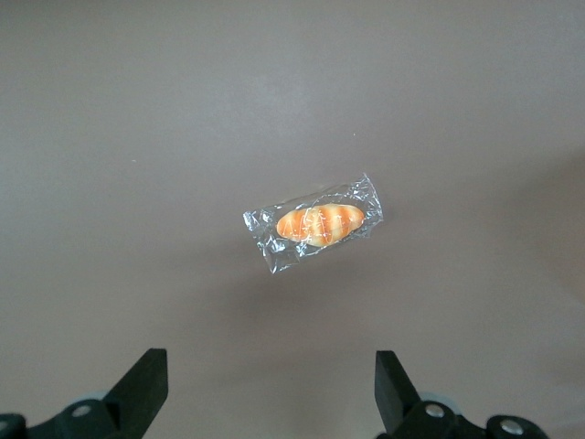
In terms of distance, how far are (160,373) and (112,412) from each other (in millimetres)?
32

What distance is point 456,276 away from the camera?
593 millimetres

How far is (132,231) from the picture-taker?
0.554 meters

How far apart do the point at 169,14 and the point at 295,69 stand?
7.46 inches

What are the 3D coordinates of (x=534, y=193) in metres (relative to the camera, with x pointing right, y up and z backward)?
(0.386, 0.050, -0.568)

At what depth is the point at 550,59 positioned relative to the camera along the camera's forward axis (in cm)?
52.3

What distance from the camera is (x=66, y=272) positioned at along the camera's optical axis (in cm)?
56.2

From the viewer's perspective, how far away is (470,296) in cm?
60.2

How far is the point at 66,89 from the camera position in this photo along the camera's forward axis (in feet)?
1.657

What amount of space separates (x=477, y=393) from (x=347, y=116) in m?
0.547

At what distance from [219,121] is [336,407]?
0.529 meters

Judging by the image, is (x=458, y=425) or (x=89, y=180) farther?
(x=89, y=180)

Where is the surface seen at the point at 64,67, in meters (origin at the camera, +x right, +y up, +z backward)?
(-0.327, 0.222, -0.499)

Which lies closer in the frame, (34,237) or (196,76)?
(196,76)

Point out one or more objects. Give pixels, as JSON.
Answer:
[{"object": "clear wrapper", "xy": [315, 224]}]

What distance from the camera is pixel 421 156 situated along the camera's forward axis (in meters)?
0.547

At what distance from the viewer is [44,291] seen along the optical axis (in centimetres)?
56.7

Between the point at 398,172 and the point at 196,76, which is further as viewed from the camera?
the point at 398,172
